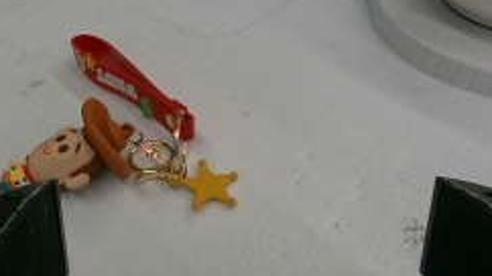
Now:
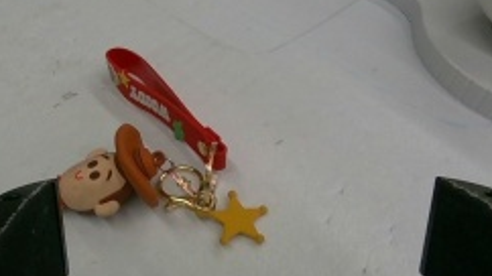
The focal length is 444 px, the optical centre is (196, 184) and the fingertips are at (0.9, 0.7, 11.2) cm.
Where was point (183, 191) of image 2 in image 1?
[154, 162]
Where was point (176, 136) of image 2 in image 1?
[145, 114]
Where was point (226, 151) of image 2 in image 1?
[194, 121]
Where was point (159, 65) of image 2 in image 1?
[125, 50]
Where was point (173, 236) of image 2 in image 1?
[145, 205]
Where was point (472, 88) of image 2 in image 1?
[428, 55]
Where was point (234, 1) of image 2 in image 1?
out of view
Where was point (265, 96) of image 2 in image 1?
[230, 73]
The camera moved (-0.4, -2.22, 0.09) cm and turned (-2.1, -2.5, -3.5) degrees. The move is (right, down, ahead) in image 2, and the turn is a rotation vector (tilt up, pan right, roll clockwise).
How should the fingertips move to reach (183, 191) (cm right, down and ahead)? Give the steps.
In image 1: (154, 162)
Lens distortion: small
Corrected for the turn = (154, 162) rotated by (2.1, 2.5, 3.5) degrees = (175, 144)
Disparity in y = 144 - 191 = -47 px
Pixels from centre = 144 - 184 = -40 px
Depth = (focal length × move down - pixels from centre × move ahead) / disparity = (444 × (-2.22) - (-40) × 0.09) / (-47) = (-985.68 - (-3.6)) / (-47) = -982.08 / (-47) = 20.9 cm
Right of the camera = (x - centre x) × depth / focal length = (183 - 196) × 20.9 / 444 = -0.6 cm
Down from the camera = (y - centre y) × depth / focal length = (191 - 184) × 20.9 / 444 = 0.3 cm
From the fingertips = (right, down, depth) - fingertips = (-0.6, 0.3, 20.9) - (0.9, 0.7, 11.2) = (-1.5, -0.4, 9.7) cm
Between the fingers? no
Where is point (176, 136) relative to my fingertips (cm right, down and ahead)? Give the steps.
In image 1: (145, 114)
Lens distortion: small
Corrected for the turn = (145, 114) rotated by (2.1, 2.5, 3.5) degrees = (169, 95)
Disparity in y = 95 - 136 = -41 px
Pixels from centre = 95 - 184 = -89 px
Depth = (focal length × move down - pixels from centre × move ahead) / disparity = (444 × (-2.22) - (-89) × 0.09) / (-41) = (-985.68 - (-8.01)) / (-41) = -977.67 / (-41) = 23.8 cm
Right of the camera = (x - centre x) × depth / focal length = (176 - 196) × 23.8 / 444 = -1.1 cm
Down from the camera = (y - centre y) × depth / focal length = (136 - 184) × 23.8 / 444 = -2.6 cm
From the fingertips = (right, down, depth) - fingertips = (-1.1, -2.6, 23.8) - (0.9, 0.7, 11.2) = (-2.0, -3.3, 12.6) cm
Between the fingers? no
